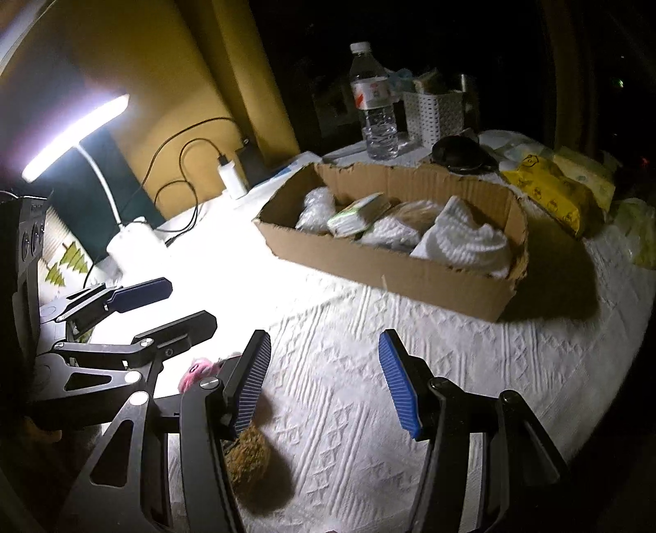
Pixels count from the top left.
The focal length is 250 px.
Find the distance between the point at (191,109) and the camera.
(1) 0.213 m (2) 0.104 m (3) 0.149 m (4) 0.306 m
4
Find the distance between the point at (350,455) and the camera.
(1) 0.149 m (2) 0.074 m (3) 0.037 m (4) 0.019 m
1
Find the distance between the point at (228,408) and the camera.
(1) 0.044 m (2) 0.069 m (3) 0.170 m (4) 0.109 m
2
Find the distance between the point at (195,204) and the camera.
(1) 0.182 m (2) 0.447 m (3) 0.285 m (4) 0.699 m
2
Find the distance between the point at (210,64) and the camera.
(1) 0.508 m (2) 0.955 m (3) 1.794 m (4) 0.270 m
4
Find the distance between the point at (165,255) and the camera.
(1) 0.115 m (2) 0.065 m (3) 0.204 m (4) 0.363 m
4
